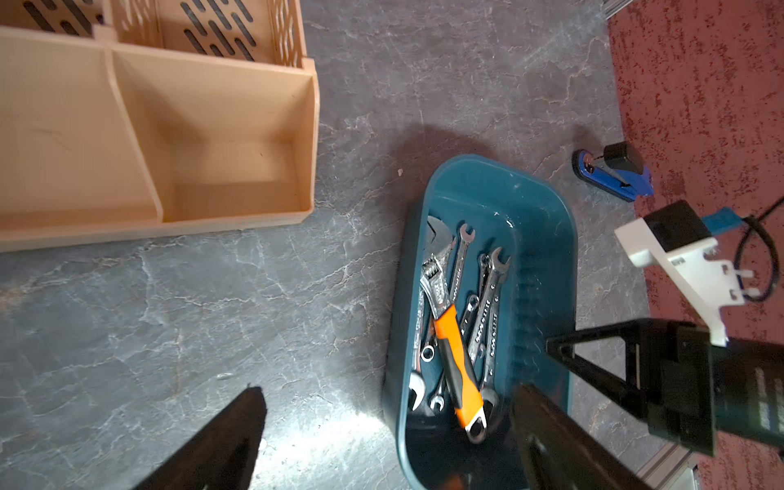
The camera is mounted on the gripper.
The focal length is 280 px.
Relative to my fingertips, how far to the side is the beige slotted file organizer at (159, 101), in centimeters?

left: 11.8 centimeters

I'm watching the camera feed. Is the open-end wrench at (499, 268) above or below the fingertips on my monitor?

above

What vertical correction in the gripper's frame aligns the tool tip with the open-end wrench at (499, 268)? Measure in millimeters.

down: 72 millimeters

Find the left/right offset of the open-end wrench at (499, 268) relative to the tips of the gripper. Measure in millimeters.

right: 122 millimeters

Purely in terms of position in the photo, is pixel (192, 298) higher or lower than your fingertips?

higher

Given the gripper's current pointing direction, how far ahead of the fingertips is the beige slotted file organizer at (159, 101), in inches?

roughly 3.7 inches

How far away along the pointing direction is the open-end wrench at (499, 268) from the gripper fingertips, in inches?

roughly 7.8 inches

